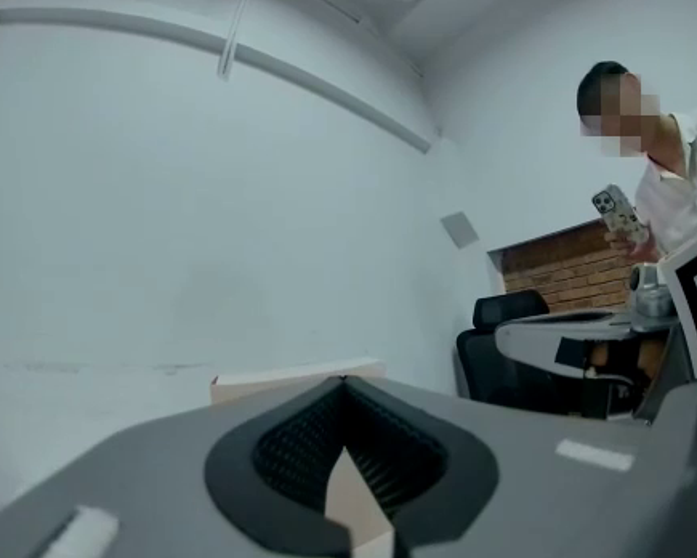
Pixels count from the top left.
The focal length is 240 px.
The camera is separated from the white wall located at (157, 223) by 50 cm.
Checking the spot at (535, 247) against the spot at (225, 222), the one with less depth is the spot at (225, 222).
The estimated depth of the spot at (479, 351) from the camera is 110 cm.
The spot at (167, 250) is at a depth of 51 cm.
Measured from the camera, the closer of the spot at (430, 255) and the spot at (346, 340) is the spot at (346, 340).
